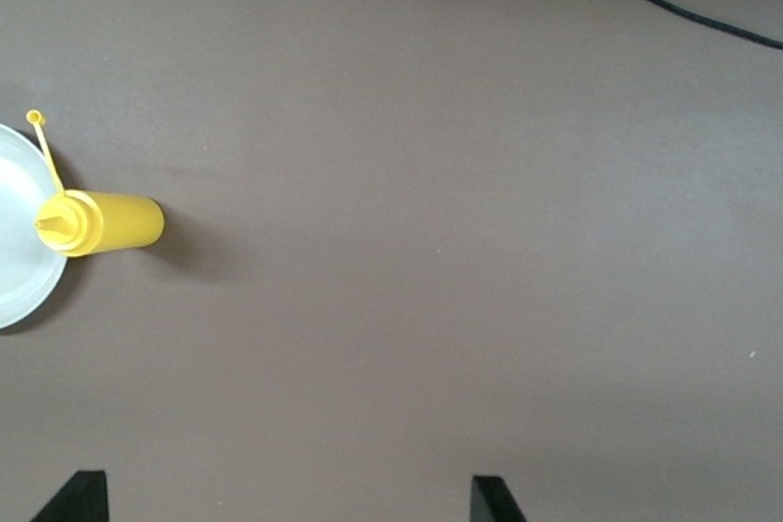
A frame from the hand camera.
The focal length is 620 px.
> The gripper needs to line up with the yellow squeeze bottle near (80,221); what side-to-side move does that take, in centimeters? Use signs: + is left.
16.3
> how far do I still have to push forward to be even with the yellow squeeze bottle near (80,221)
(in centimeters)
27.4
